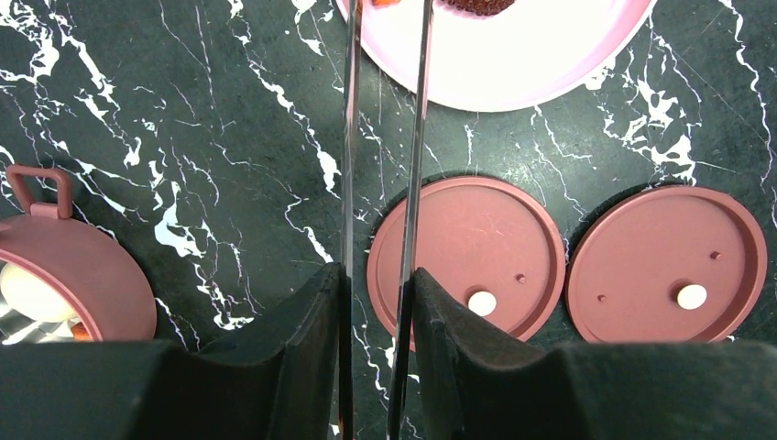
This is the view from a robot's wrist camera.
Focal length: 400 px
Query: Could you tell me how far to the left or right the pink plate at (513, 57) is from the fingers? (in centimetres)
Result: right 8.7 centimetres
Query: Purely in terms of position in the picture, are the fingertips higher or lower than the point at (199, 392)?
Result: higher
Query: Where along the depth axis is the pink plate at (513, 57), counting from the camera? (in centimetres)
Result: 25.1 centimetres
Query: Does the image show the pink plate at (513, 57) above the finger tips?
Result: yes
